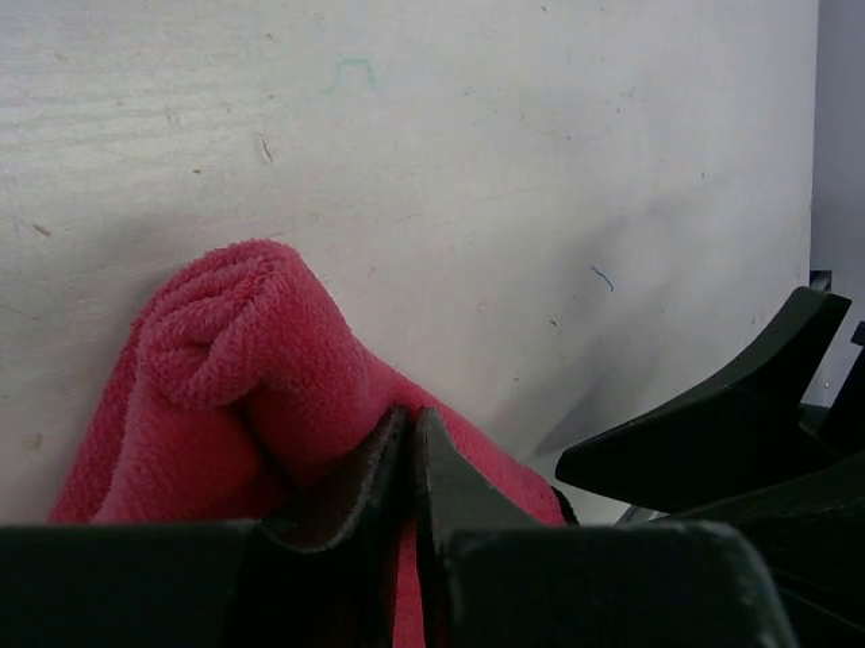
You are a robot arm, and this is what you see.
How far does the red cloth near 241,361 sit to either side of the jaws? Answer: left by 2.7 cm
